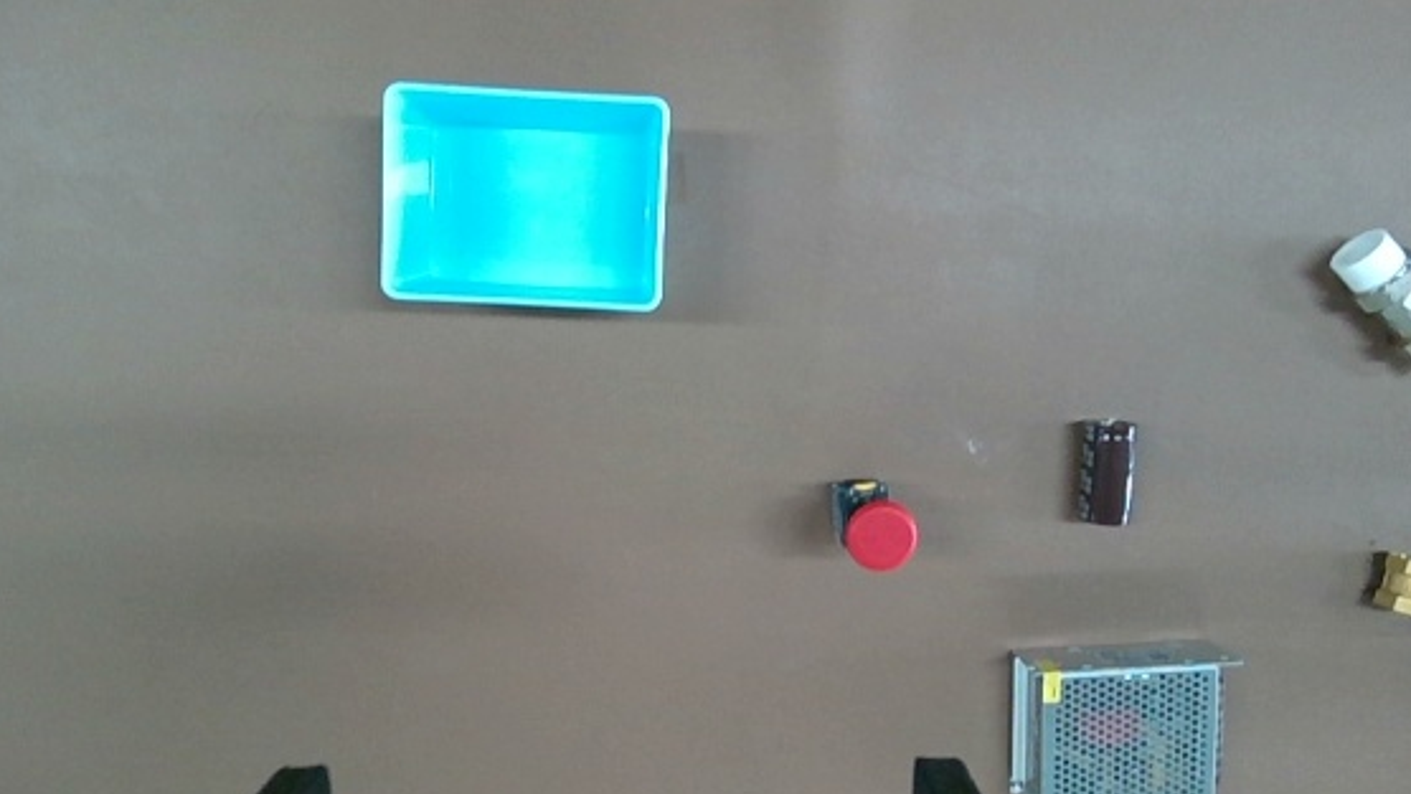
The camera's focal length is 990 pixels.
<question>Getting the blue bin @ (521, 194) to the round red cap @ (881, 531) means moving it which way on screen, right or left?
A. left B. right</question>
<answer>B.</answer>
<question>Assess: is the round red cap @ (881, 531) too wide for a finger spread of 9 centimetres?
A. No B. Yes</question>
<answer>A.</answer>
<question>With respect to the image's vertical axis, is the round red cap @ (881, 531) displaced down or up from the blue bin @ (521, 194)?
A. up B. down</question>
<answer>B.</answer>
